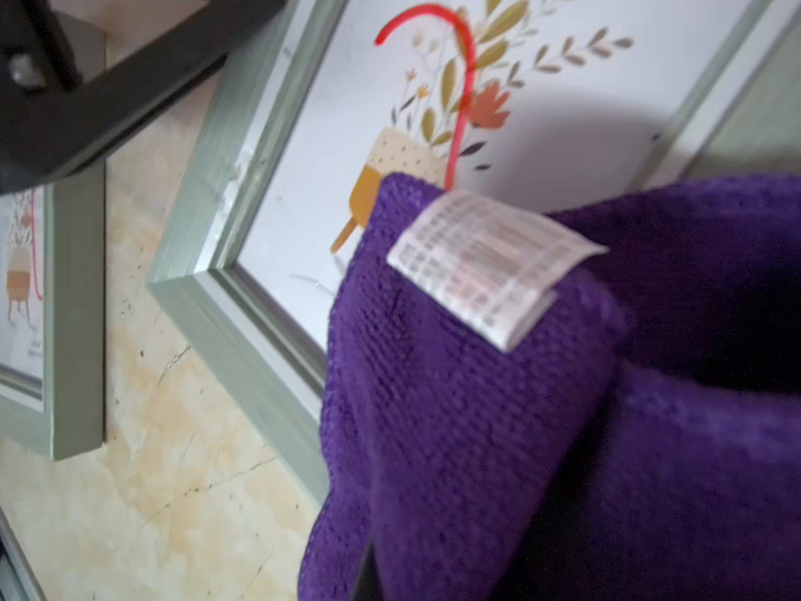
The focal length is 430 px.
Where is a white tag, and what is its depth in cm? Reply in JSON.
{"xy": [488, 254], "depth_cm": 6.9}
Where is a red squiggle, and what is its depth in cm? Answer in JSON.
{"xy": [437, 10], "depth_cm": 11.9}
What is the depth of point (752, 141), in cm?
8.2
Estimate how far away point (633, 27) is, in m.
0.094
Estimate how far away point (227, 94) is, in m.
0.147
